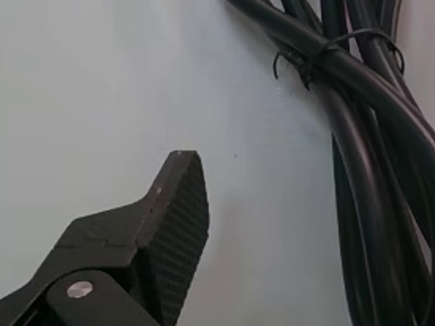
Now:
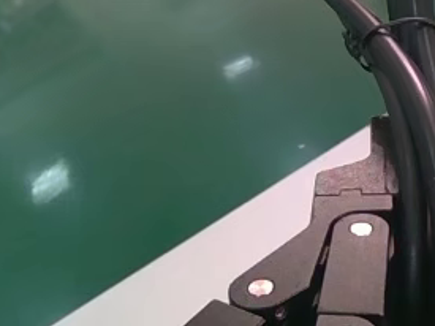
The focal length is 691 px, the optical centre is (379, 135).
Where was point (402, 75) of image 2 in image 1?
moved
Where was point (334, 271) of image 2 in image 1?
on the gripper
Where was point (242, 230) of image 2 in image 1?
out of view
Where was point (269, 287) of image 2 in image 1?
on the gripper
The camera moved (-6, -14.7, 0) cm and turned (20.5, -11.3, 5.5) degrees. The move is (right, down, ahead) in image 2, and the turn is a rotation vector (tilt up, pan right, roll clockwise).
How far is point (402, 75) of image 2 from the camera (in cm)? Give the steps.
Match in image 1: it moved, so can't triangulate
Estimated depth ≈ 14.3 cm
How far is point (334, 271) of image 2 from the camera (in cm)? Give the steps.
Match in image 1: it moves with the camera, so can't triangulate
Estimated depth ≈ 10.9 cm
